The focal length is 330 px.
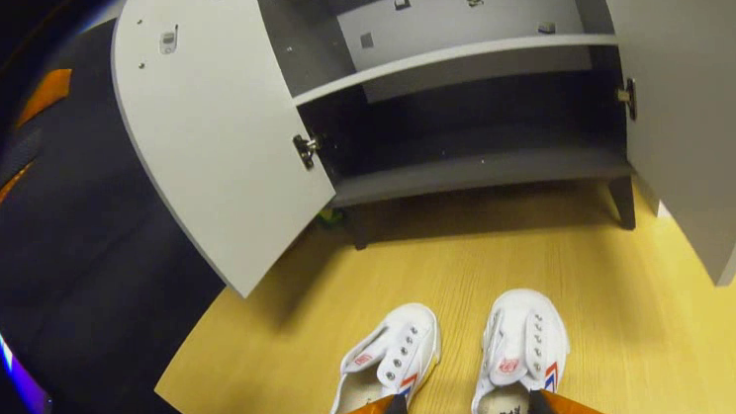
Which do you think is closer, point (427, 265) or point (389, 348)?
point (389, 348)

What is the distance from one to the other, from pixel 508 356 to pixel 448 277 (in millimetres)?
224

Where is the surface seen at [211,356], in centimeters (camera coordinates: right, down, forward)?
(-31.9, 28.7, 48.7)

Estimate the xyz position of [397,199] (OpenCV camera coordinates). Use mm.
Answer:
(66, -21, 723)

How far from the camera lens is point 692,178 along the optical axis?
0.523 feet

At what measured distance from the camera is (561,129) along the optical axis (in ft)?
1.585

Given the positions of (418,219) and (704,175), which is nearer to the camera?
(704,175)

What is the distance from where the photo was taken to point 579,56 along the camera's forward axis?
478 millimetres

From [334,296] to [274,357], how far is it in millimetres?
151

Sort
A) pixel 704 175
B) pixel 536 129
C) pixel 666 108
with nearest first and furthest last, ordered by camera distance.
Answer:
pixel 704 175
pixel 666 108
pixel 536 129

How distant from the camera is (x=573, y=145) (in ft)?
1.351

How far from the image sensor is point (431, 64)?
2.021 feet

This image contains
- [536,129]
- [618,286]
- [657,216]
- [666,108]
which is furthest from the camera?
[536,129]

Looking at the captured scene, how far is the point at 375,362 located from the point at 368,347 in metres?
0.031

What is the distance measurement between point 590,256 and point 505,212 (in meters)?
0.192

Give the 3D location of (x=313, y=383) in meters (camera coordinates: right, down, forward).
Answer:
(-0.088, 0.252, 0.354)

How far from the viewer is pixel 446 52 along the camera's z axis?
0.358 meters

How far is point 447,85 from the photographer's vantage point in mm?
629

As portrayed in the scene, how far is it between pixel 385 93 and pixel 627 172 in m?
0.534

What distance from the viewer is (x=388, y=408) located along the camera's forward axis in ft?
0.407

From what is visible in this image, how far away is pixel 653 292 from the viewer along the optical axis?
251 millimetres

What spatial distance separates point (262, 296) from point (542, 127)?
652 mm

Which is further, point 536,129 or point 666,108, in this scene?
point 536,129
